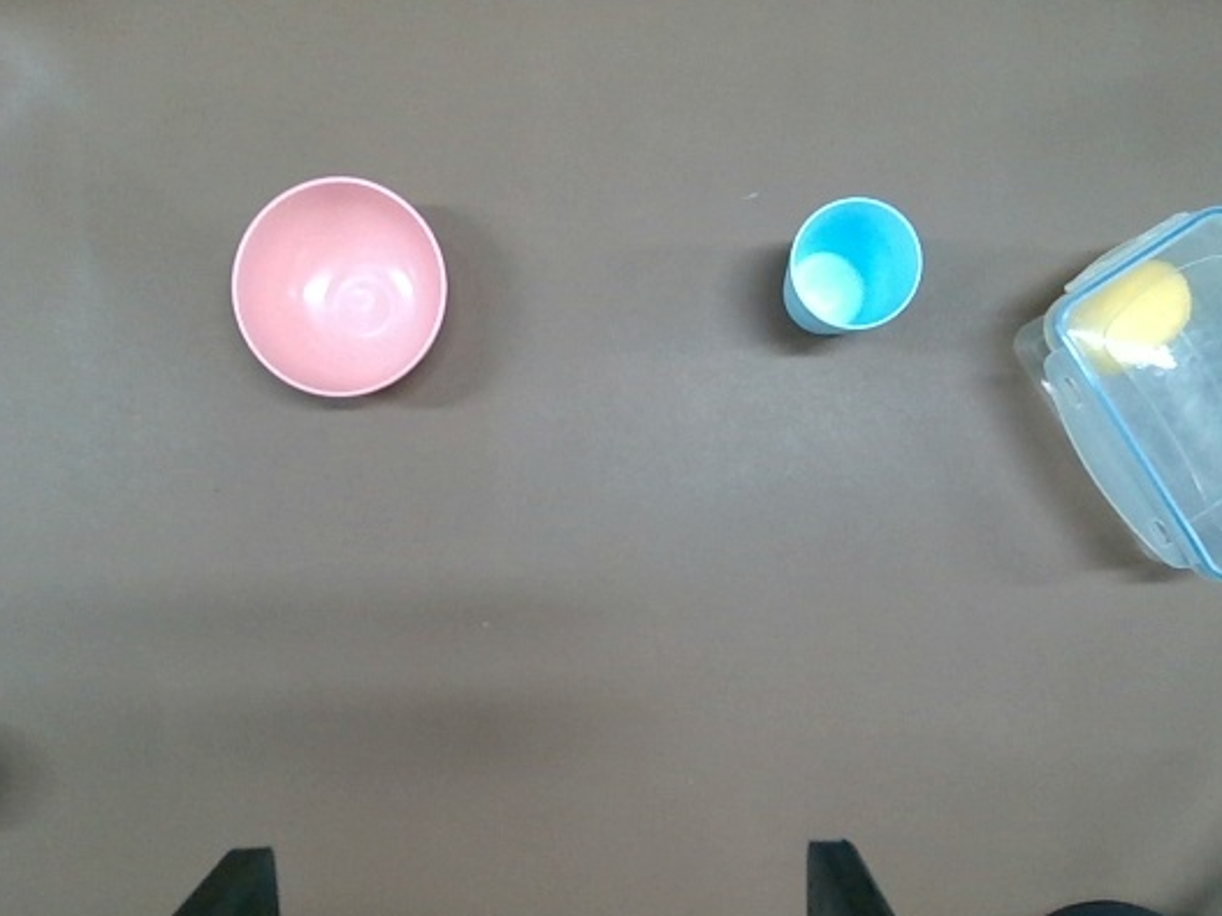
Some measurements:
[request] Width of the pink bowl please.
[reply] 0.130 m
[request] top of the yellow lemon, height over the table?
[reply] 0.068 m
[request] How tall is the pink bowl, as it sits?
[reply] 0.041 m
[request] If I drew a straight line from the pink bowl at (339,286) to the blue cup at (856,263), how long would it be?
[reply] 0.340 m
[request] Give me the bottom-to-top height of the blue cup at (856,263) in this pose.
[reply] 0.062 m
